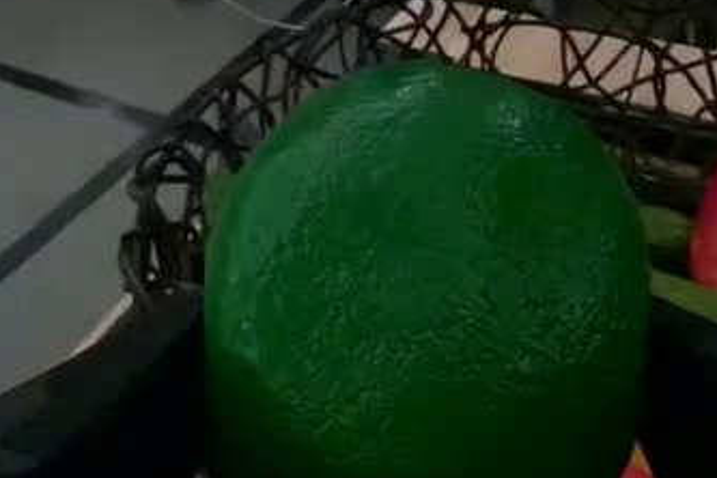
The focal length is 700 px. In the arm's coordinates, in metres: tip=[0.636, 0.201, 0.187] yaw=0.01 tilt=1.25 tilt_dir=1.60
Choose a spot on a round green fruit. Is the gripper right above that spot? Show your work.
Round green fruit: pixel (423, 308)
Going straight down, the gripper lands at: (428, 328)
Offset right in the image ≈ -0.002 m
Offset up in the image ≈ -0.019 m, ignoring height (the point only appears above the landing spot because of the viewpoint)
Image right, in the arm's axes = (cos(yaw), sin(yaw)) = (cos(0.01), sin(0.01)) = (1.000, 0.010)
Image up, in the arm's axes = (-sin(yaw), cos(yaw)) = (-0.010, 1.000)
Move = offset right × image right + offset up × image up = -0.002 × (1.000, 0.010) + (-0.019) × (-0.010, 1.000) = (-0.002, -0.019) m
Target = tip + move = (0.636, 0.201) + (-0.002, -0.019) = (0.634, 0.182) m
Length of the move = √((-0.002)² + (-0.019)²) = 0.019 m
Lined up (within 0.02 m)? 0.019 < 0.02, so yes
